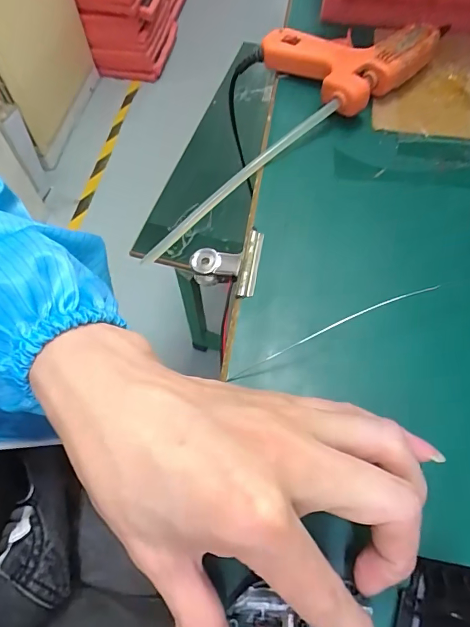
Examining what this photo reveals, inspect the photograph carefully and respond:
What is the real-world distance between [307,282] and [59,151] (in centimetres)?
132.2

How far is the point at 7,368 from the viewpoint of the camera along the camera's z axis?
19.8 centimetres

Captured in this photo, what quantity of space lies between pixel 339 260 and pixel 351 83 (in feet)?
0.45

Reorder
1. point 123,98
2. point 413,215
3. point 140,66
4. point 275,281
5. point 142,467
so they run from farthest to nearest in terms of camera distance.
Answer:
point 140,66 > point 123,98 > point 275,281 > point 413,215 > point 142,467

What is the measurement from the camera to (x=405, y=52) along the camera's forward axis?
0.34 m

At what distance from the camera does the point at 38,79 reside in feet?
3.94

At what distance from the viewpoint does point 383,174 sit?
31.1 cm

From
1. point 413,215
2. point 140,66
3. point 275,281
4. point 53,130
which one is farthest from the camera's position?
point 140,66

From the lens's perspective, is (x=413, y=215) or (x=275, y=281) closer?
(x=413, y=215)

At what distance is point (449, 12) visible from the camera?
1.409ft

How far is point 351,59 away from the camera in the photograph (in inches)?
13.08

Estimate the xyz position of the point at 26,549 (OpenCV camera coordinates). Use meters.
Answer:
(-0.150, 0.170, 0.307)

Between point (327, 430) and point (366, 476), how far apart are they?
22 millimetres

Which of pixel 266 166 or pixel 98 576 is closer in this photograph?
pixel 266 166

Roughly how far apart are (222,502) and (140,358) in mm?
79

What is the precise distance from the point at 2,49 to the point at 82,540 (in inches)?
46.99

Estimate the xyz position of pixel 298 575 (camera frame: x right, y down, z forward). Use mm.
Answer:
(22, 90, 146)

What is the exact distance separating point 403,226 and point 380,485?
0.20 meters

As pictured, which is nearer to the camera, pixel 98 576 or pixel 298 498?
pixel 298 498

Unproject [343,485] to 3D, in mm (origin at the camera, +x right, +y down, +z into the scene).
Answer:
(40, 64, 158)

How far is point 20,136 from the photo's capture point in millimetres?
1257

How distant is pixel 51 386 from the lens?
7.21 inches

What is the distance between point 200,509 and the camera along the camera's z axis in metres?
0.14
